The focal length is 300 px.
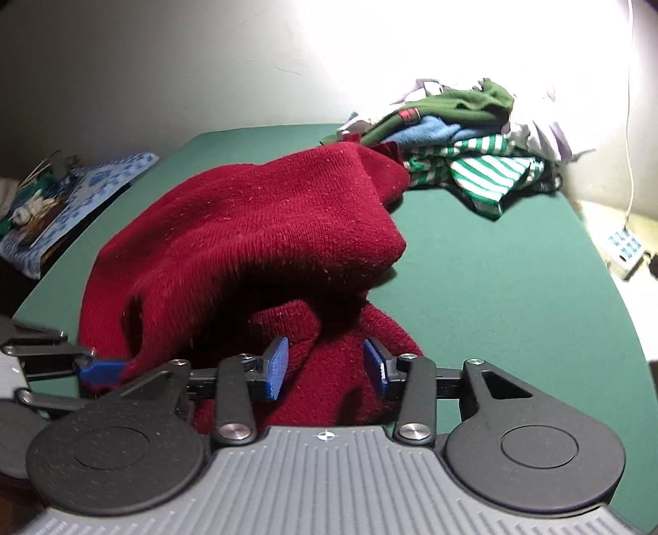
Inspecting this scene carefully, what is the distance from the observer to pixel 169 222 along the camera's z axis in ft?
0.833

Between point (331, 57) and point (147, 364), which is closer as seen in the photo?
point (147, 364)

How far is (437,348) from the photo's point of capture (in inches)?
8.81

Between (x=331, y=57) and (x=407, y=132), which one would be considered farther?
(x=331, y=57)

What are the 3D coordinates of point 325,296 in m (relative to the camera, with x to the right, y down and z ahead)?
(0.000, 0.018, 0.198)

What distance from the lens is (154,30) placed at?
50.7cm

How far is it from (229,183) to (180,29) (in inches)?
23.95

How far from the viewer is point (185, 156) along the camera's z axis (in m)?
0.581

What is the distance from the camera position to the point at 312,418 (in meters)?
0.164

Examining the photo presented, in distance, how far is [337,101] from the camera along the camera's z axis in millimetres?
605

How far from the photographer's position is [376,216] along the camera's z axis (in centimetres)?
21.4

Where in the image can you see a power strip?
[622,246]

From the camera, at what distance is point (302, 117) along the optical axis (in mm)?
645

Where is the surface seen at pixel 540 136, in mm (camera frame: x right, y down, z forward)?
(309, -189, 331)

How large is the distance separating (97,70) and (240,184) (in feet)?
2.789

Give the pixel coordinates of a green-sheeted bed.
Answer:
(493,263)

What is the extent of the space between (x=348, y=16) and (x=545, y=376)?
666 millimetres

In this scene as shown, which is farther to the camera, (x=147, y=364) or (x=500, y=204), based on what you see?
(x=500, y=204)

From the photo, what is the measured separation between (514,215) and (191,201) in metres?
0.378
